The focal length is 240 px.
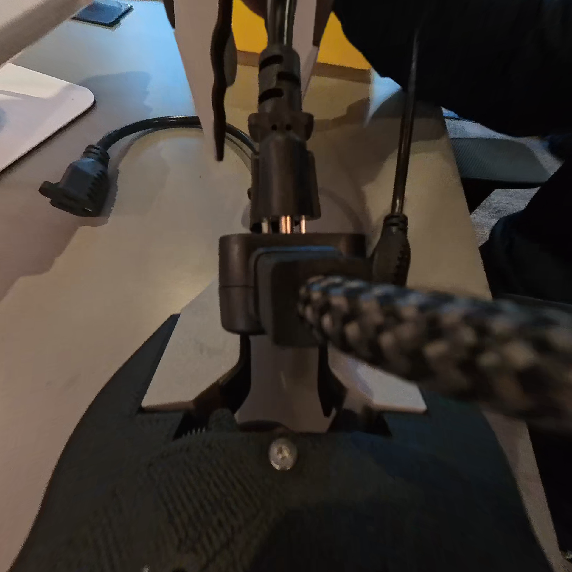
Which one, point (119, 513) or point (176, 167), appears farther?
point (176, 167)

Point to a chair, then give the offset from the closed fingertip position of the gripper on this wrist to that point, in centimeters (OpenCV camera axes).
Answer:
(495, 160), offset (31.3, -17.2, 20.4)

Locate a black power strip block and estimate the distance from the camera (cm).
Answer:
(238, 278), 6.7 cm

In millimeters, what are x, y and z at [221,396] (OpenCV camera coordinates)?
(-18, 31, 67)

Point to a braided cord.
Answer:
(433,334)

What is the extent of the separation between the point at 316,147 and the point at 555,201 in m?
0.257

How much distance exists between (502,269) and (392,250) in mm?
207

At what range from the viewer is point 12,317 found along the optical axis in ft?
0.524

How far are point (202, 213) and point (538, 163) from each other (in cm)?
50.6

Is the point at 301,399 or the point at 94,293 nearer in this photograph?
the point at 301,399

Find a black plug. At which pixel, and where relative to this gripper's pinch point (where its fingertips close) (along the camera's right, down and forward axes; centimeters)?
[284, 182], offset (0.0, -1.9, -7.4)

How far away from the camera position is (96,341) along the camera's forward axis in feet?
0.514

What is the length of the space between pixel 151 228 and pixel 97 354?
10.2 centimetres

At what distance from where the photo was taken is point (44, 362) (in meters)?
0.149

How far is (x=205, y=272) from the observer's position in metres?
0.184

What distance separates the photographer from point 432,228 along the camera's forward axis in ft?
0.717

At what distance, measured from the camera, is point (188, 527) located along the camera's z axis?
0.041 m

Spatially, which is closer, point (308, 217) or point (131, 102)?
point (308, 217)

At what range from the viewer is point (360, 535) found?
40 millimetres

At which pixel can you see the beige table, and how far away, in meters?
[123,278], 0.177 meters

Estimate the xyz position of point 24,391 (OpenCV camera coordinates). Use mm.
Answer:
(-154, 62, 142)

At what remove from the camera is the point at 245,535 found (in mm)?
40
